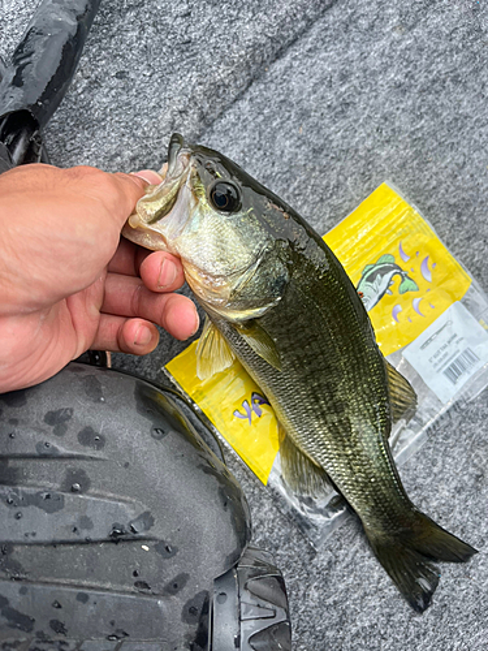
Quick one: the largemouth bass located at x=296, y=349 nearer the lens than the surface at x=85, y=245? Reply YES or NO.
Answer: NO
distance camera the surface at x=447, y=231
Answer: 15.9 in
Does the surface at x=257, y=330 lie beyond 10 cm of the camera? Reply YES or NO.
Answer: YES
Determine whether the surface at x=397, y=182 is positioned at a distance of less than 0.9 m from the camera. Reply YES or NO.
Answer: YES
